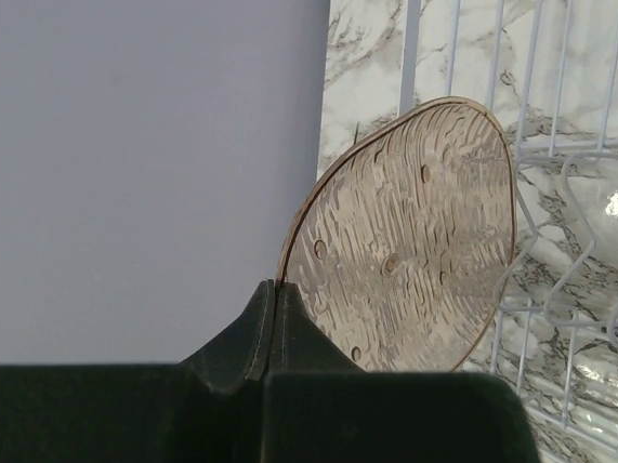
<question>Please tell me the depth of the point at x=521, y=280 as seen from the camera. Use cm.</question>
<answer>Approximately 30.6 centimetres</answer>
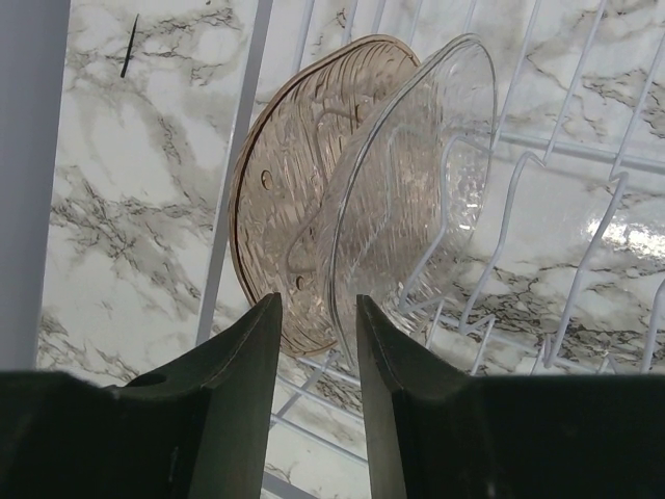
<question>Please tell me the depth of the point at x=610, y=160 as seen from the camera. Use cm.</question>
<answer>Approximately 22.0 centimetres</answer>
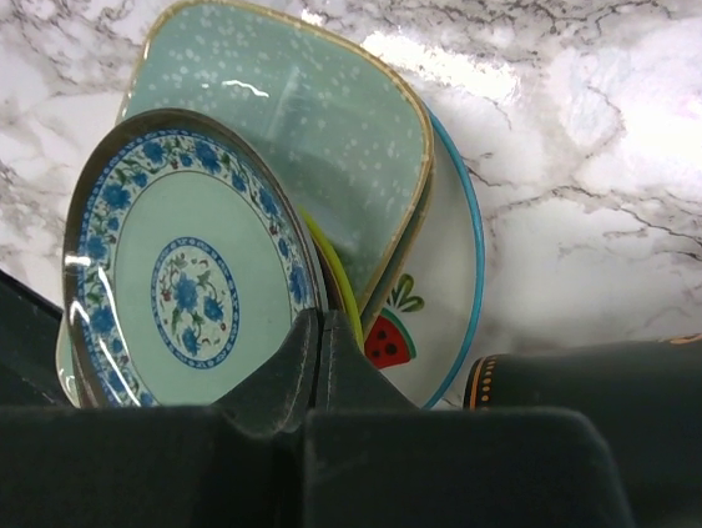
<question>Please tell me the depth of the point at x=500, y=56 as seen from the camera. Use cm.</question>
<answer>Approximately 20.8 centimetres</answer>
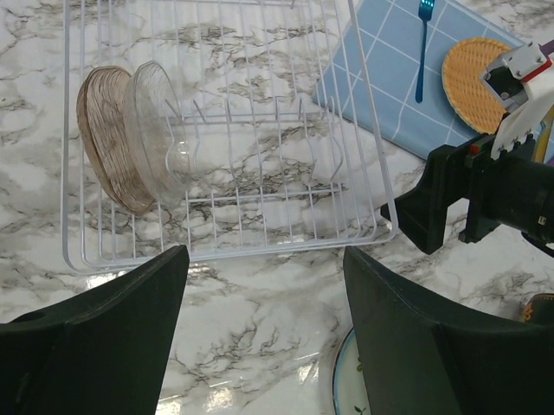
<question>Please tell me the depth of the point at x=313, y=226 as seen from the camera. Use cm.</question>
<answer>Approximately 44.2 centimetres</answer>
